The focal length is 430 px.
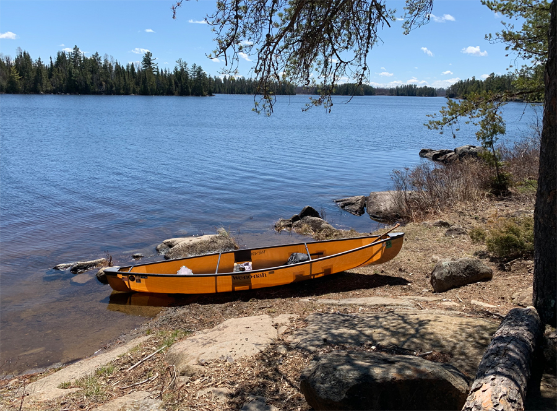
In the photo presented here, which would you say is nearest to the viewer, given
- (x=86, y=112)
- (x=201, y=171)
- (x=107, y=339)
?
(x=107, y=339)

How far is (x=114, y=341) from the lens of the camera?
24.1ft

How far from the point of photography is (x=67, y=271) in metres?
10.6

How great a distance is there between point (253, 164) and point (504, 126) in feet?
48.1

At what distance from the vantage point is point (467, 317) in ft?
17.3

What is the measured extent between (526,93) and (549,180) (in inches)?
218

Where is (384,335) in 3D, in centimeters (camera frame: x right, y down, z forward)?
(122, 150, 492)

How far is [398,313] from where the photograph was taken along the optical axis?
5.76 meters

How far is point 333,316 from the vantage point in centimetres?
616

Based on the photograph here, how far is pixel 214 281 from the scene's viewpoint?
8719 millimetres

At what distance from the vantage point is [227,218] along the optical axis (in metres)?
15.5

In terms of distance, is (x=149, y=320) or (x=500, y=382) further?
(x=149, y=320)

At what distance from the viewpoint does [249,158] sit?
89.0 feet

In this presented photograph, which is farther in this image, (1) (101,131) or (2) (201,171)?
(1) (101,131)

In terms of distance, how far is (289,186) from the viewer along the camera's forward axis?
2022cm

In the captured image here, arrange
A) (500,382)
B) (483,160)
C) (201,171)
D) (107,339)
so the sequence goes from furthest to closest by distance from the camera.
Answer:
1. (201,171)
2. (483,160)
3. (107,339)
4. (500,382)

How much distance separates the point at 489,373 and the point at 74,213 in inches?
591

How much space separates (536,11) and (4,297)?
41.3ft

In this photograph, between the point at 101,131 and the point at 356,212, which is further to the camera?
the point at 101,131

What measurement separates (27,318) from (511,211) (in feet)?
37.8

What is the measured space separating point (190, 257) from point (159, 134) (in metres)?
31.9

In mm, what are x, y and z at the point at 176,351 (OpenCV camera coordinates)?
(-1341, 1917, 5590)

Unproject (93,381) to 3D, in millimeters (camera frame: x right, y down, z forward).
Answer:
(-2173, 2064, 5004)
